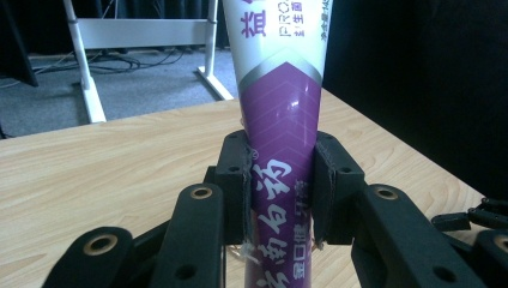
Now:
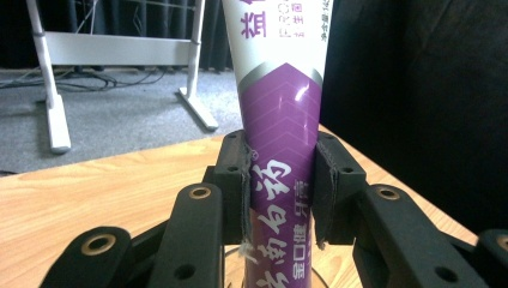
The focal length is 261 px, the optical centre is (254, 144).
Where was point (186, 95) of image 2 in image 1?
[204, 73]
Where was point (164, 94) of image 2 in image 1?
[184, 73]
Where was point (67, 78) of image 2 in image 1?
[96, 62]
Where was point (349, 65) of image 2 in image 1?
[360, 37]
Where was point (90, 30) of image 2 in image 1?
[114, 15]
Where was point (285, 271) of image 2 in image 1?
moved
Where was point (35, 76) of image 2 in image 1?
[68, 60]
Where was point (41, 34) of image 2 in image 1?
[74, 21]
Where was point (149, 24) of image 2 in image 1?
[166, 5]
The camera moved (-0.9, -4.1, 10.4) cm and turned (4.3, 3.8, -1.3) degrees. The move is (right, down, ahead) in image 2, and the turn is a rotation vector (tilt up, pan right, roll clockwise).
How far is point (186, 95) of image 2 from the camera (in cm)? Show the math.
In image 1: (204, 73)
Lens distortion: small
With the camera's turn undone = (204, 73) rotated by (-4.3, -3.8, 1.3) degrees = (188, 91)
Disparity in y = 91 − 95 = -4 px, too small to triangulate
Depth ≈ 173.4 cm
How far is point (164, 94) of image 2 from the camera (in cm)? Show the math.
In image 1: (184, 73)
Lens distortion: small
With the camera's turn undone = (184, 73) rotated by (-4.3, -3.8, 1.3) degrees = (168, 91)
Disparity in x = 168 − 164 = 4 px, too small to triangulate
Depth ≈ 176.7 cm
